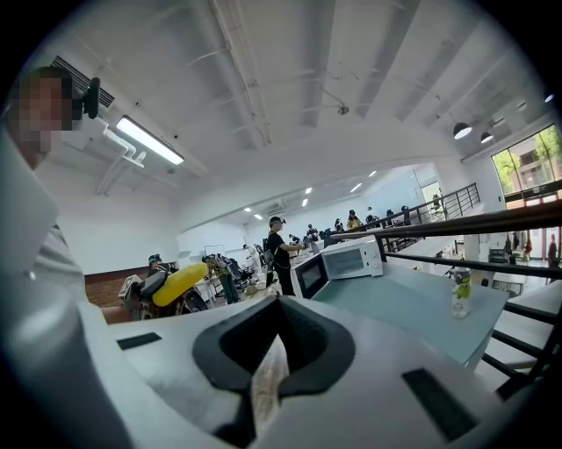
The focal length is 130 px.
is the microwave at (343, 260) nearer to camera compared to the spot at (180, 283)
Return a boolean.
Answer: False
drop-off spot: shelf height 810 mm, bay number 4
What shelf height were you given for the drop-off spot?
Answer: The shelf height given for the drop-off spot is 810 mm.
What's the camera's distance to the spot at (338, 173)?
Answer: 2.62 metres.
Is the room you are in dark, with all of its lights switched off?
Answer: No, the room is bright and its lights are on.
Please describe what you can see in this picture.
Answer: A wide, bright indoor space with a white ceiling is seen past a dark gripper, with a table holding a white microwave and a bottle beside a railing, a person in dark clothes standing nearby, something yellow on the left, and more people in the background.
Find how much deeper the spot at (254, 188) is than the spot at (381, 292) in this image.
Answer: 2.13 metres.
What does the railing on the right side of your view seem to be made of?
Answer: The railing seems to be made of dark-painted metal.
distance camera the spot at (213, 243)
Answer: 4.24 metres.
